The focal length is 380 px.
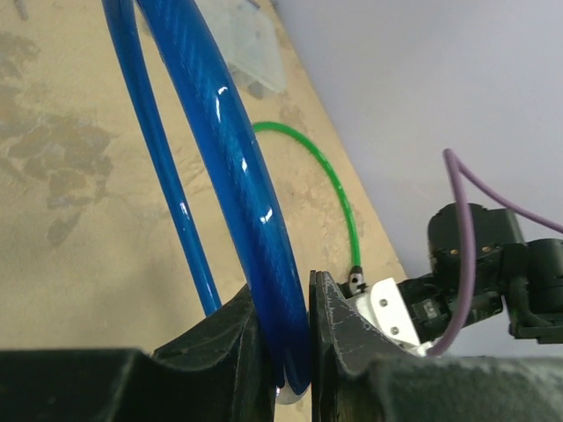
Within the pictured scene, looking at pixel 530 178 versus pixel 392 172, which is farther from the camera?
pixel 392 172

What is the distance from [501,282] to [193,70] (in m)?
0.325

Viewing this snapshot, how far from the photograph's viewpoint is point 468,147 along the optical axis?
692 mm

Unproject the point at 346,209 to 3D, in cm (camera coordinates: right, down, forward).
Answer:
(11.4, -0.2, 65.9)

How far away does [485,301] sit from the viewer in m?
0.314

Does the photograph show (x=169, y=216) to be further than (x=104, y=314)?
Yes

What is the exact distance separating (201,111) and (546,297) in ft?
1.078

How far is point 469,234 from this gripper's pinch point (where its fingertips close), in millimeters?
203

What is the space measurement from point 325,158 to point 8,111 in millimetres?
455

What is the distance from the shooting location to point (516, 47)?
0.607m

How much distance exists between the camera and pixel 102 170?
332 millimetres

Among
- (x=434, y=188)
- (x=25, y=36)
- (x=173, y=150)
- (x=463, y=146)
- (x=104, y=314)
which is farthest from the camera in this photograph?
(x=434, y=188)

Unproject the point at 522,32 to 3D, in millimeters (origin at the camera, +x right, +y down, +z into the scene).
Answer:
(402, -300, 597)

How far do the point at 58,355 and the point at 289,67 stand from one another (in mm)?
721

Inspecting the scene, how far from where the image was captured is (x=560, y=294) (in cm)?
28.4

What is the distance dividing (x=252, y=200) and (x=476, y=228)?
0.912 ft

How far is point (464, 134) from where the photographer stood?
68.9cm

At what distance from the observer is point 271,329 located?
95 millimetres

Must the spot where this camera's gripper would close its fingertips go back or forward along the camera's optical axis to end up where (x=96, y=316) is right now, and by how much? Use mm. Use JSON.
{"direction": "forward", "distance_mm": 138}

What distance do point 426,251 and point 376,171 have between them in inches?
7.98

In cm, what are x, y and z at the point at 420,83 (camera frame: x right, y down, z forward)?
(26.4, -24.3, 69.9)

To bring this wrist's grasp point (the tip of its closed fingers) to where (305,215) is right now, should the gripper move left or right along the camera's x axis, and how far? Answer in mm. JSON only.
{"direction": "right", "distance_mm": 30}

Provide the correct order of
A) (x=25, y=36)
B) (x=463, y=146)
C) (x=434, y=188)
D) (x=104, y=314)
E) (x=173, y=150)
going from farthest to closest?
(x=434, y=188) > (x=463, y=146) > (x=173, y=150) > (x=25, y=36) > (x=104, y=314)

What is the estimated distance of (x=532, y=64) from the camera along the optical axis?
0.603 metres

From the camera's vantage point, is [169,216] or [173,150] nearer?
[169,216]

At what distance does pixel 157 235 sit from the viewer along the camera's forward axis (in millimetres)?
351

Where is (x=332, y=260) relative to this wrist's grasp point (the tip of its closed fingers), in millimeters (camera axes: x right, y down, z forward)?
(73, 50, 423)
